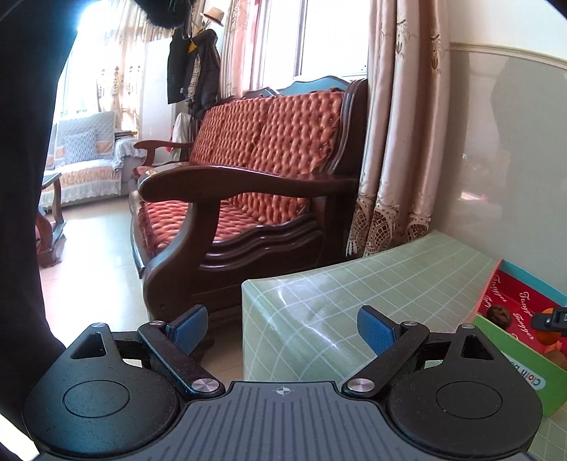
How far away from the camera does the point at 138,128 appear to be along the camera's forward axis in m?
2.556

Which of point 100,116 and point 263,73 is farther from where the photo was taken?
point 100,116

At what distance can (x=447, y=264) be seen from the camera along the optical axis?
0.434 metres

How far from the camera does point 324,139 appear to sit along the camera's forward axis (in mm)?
765

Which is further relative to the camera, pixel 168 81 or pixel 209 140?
pixel 168 81

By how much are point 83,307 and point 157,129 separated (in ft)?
7.660

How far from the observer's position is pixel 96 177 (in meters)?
1.886

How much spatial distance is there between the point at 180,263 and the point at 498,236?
77.7cm

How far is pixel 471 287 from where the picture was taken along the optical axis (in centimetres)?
36.5

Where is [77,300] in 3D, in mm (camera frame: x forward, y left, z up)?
(869, 886, -239)

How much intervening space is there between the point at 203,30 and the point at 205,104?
78.4cm

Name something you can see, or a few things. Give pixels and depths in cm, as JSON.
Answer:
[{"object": "curtain", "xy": [404, 124], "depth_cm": 54.8}, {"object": "sofa", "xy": [262, 142], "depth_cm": 107.4}]

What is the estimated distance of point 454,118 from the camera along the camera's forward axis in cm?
54.4

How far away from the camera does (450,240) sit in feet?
1.821

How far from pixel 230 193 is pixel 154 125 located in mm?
2641

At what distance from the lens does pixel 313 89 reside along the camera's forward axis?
874 mm

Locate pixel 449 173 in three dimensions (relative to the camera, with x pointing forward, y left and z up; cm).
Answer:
(59.8, -44.9, 19.2)

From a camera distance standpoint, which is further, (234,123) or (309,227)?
(234,123)
